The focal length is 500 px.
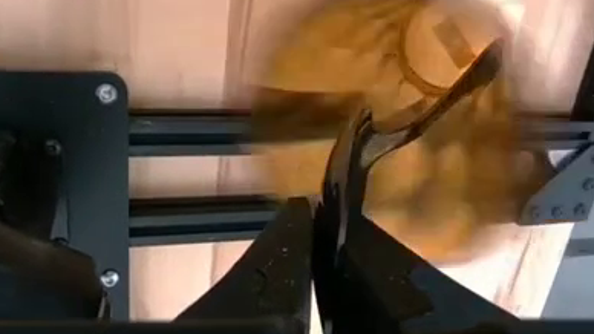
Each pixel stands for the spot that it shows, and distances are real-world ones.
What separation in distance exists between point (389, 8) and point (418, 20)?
21mm

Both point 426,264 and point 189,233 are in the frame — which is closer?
point 426,264

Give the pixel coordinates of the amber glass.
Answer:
[437,181]

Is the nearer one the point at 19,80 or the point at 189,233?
the point at 19,80

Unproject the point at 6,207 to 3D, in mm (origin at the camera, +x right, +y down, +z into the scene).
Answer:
(-104, 14, 174)

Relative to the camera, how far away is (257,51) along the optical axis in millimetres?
267

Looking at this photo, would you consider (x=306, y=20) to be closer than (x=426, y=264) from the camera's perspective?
No

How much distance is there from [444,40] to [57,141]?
22.2 cm

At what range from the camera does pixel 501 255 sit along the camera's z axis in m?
0.388

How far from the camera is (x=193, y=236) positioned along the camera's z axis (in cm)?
28.2

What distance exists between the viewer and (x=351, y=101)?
29.5 centimetres

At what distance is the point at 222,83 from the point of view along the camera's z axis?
268 mm

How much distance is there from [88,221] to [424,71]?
208 mm

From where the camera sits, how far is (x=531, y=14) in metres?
0.313

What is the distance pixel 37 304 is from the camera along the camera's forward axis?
13.0 centimetres

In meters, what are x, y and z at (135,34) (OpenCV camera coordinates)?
(-0.081, -0.066, 0.243)

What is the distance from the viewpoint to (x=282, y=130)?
11.09 inches

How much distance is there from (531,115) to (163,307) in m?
0.274
